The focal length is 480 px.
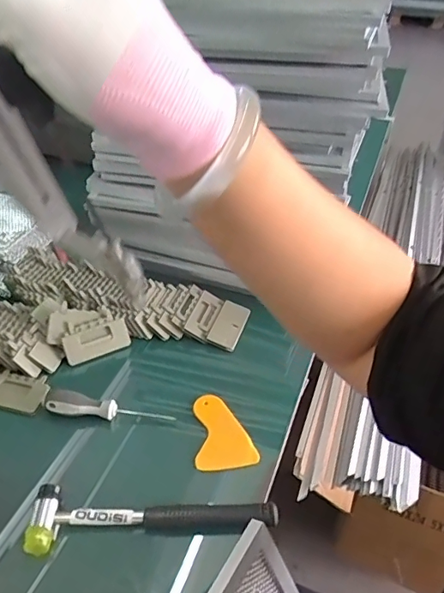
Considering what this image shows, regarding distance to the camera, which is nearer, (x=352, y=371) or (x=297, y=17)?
(x=352, y=371)

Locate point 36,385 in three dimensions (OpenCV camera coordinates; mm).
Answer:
(-234, 112, 614)

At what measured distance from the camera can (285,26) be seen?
0.508 meters

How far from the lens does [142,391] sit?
3.253ft

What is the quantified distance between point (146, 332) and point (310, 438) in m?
0.285

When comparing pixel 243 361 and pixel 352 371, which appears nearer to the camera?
pixel 352 371

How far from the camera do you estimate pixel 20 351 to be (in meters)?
0.620

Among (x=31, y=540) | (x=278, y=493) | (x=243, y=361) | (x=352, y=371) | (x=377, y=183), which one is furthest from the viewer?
(x=377, y=183)

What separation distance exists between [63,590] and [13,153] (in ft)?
3.058

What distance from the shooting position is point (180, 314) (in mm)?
690

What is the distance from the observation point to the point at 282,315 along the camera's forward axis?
32.3cm

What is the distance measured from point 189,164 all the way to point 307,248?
84 mm

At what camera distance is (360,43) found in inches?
18.60

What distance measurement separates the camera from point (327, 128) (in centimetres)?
56.2

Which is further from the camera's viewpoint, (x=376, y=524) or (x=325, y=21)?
(x=376, y=524)

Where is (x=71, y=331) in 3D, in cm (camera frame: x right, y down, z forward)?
(-19.8, 4.6, 63.9)

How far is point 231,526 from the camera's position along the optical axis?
492 millimetres

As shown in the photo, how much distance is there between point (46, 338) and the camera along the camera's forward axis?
2.101 feet

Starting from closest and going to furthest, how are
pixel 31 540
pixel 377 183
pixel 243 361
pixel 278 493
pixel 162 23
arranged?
1. pixel 162 23
2. pixel 31 540
3. pixel 243 361
4. pixel 278 493
5. pixel 377 183

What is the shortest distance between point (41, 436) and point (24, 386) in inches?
6.73

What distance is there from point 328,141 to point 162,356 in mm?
484

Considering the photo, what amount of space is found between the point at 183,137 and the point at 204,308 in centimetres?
50.2

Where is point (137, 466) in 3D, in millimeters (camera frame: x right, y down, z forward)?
(-174, 350, 1001)
